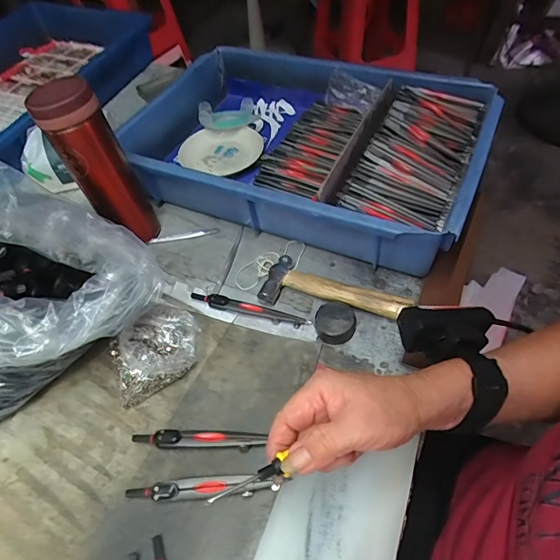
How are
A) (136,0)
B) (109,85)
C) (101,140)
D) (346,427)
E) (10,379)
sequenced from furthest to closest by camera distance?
1. (136,0)
2. (109,85)
3. (101,140)
4. (10,379)
5. (346,427)

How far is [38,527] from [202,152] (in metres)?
0.48

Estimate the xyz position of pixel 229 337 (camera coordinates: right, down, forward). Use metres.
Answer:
(-0.051, 0.059, 0.427)

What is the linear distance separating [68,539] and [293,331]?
0.840 ft

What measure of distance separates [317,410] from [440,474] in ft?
0.79

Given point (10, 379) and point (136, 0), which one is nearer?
point (10, 379)

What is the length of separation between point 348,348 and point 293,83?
45.1 cm

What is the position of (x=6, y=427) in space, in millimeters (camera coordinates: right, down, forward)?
(-256, 138, 391)

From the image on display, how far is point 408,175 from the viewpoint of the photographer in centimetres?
47.3

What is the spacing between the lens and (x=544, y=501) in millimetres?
227

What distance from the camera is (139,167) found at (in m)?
0.50

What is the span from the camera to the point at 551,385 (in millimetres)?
302

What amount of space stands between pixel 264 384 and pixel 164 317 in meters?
0.12

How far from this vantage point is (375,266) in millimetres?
453

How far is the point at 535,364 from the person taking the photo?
0.31 metres

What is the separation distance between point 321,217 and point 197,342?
177mm

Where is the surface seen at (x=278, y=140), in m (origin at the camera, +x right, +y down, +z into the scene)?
(-0.002, -0.198, 0.591)

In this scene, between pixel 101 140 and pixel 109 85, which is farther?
pixel 109 85

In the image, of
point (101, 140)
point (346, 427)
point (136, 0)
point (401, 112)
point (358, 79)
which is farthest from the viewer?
point (136, 0)

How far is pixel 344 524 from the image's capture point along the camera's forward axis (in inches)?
12.25

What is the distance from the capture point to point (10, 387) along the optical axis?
37.0 cm

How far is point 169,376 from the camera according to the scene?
0.39 metres

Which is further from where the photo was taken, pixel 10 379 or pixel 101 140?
pixel 101 140
